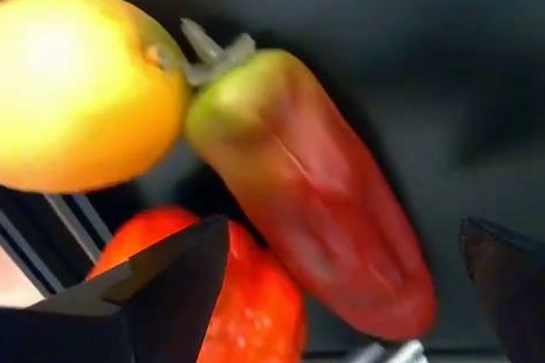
When packing items in order from the camera's right side to its left side, would the gripper be packed after the yellow lemon at pixel x=62, y=86?
[1] no
[2] yes
1
If a cover slid in from the right edge of the image, would the orange-red fruit at pixel x=251, y=296 be hidden after or before the yellow lemon at pixel x=62, y=86?
[1] before
[2] after
1
